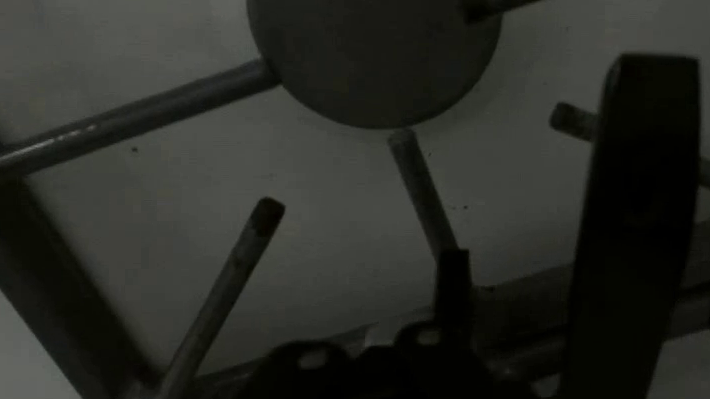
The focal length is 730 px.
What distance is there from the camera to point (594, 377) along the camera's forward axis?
0.159 metres

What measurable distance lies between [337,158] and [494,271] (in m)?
0.066

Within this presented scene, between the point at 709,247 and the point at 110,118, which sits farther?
the point at 709,247

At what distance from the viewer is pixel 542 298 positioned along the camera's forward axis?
234mm

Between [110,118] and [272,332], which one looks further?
[272,332]

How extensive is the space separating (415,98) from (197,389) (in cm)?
12.9

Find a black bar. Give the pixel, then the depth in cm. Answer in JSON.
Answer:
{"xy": [642, 237], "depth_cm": 14.1}

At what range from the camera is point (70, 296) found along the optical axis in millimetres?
245

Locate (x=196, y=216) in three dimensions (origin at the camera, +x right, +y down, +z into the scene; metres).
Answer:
(-0.049, 0.005, 0.242)

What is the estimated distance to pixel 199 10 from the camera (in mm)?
214

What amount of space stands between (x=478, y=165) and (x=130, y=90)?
0.105 meters

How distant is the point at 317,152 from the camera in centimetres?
22.9

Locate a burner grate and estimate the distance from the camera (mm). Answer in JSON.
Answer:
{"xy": [103, 124], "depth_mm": 194}

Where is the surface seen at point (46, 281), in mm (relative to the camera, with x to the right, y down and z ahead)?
(-92, 25, 240)

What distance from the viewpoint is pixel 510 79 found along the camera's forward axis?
0.705 feet

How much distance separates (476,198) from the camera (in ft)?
0.765

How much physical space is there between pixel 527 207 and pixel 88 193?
0.448ft

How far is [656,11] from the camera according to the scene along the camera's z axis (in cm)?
20.2

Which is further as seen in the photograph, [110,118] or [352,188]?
[352,188]
